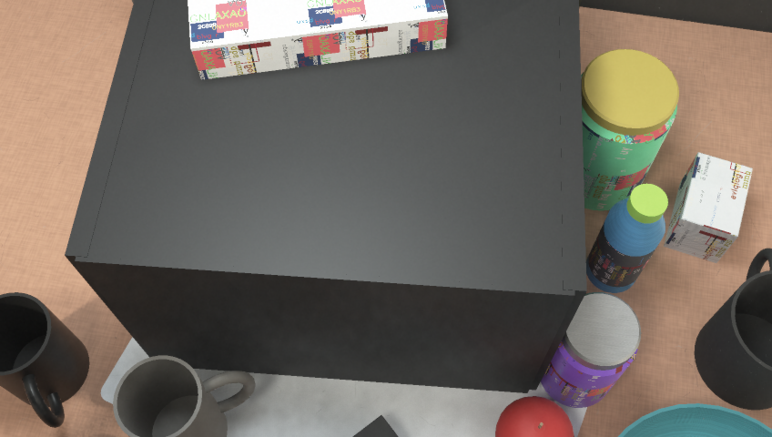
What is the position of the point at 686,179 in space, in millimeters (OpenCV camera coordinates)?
(287, -37, 822)

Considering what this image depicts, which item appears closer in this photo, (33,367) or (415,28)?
(415,28)

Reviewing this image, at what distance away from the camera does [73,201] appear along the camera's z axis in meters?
0.861

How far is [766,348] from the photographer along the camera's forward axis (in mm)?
778

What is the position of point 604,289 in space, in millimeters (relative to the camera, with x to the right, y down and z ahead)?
(205, 66, 805)

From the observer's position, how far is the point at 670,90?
0.732 metres

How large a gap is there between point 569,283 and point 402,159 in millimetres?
144

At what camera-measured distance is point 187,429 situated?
650 mm

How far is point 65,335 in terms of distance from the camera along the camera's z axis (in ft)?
2.395

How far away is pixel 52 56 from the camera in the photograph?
944mm

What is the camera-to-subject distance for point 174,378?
2.354 ft

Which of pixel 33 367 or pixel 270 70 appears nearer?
pixel 270 70

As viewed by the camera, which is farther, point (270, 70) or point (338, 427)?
point (338, 427)

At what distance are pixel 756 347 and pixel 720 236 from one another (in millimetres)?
106

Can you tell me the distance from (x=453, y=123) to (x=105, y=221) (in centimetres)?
25.3

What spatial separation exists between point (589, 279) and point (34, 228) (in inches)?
21.37

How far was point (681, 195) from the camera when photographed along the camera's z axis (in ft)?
2.704
